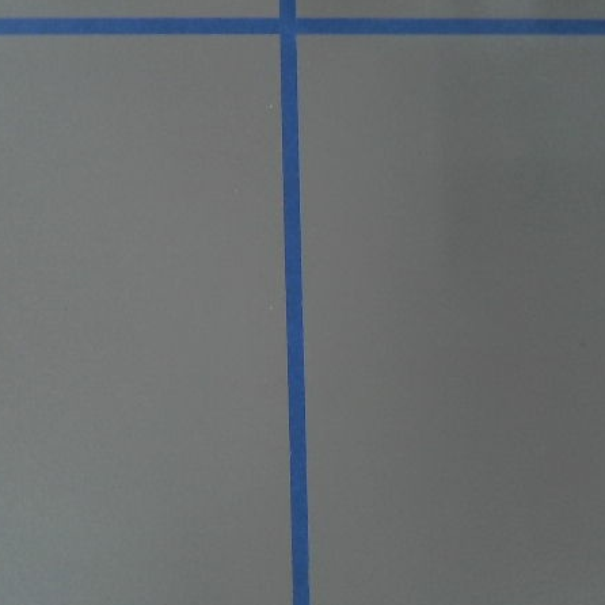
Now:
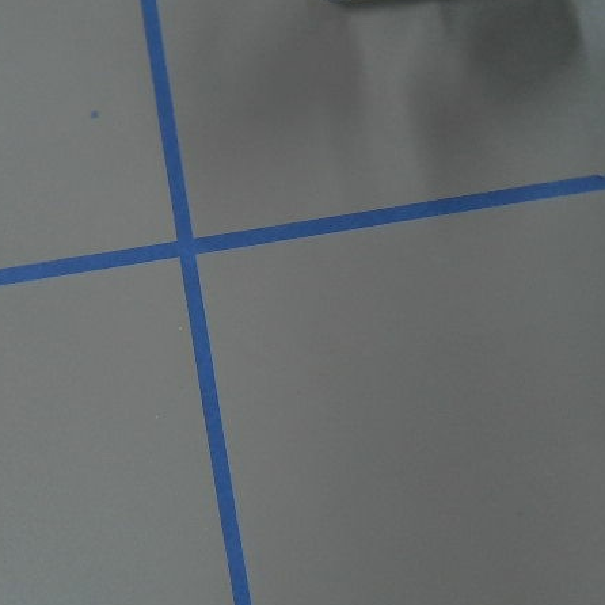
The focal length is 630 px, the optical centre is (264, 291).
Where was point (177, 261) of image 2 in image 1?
[277, 38]
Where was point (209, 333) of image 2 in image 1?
[299, 114]
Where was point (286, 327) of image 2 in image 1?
[376, 121]
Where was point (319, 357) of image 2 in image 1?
[404, 156]
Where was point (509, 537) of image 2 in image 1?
[565, 361]
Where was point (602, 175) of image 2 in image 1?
out of view
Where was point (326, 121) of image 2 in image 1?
out of view
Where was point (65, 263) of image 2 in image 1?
[165, 23]
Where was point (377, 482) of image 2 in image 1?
[444, 287]
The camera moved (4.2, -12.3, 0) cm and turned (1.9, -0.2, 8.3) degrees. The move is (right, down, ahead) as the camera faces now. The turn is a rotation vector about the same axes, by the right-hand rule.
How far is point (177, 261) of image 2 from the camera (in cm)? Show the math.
Same point in image 1: (277, 38)
Lens distortion: small
Without the rotation = (277, 38) rotated by (-1.9, 0.2, -8.3) degrees = (244, 62)
Parallax in y = 62 - 261 = -199 px
Pixels from centre = 62 - 291 = -229 px
Depth = (focal length · move down - pixels from centre · move ahead) / parallax = (630 · (-12.3) - (-229) · 0) / (-199) = (-7749 - 0) / (-199) = -7749 / (-199) = 38.9 cm
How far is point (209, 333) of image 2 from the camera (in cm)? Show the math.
Same point in image 1: (299, 114)
Lens distortion: small
Without the rotation = (299, 114) rotated by (-1.9, 0.2, -8.3) degrees = (277, 133)
Parallax in y = 133 - 333 = -200 px
Pixels from centre = 133 - 291 = -158 px
Depth = (focal length · move down - pixels from centre · move ahead) / parallax = (630 · (-12.3) - (-158) · 0) / (-200) = (-7749 - 0) / (-200) = -7749 / (-200) = 38.7 cm
